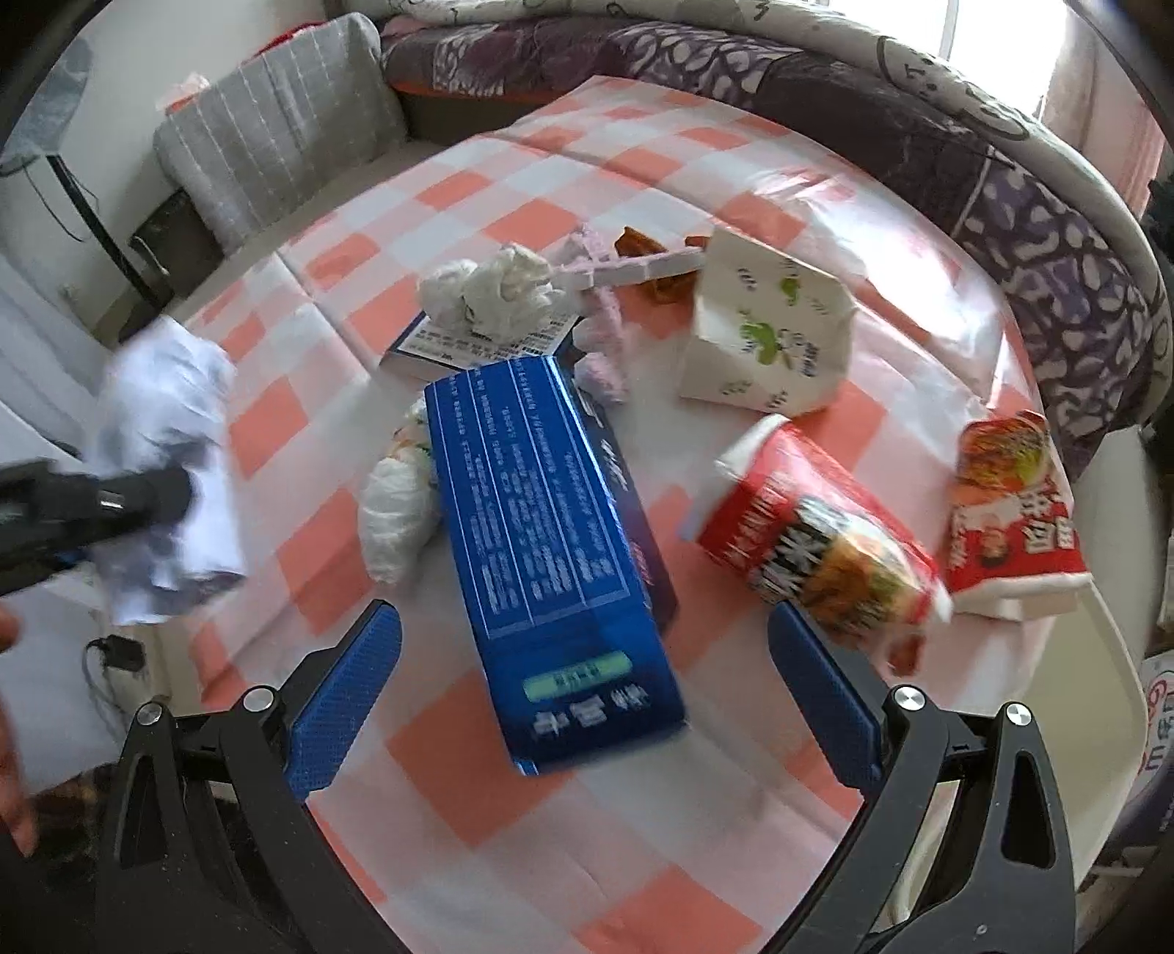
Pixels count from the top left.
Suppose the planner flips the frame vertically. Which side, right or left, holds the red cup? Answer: right
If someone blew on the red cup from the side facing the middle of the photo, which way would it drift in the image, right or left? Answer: right
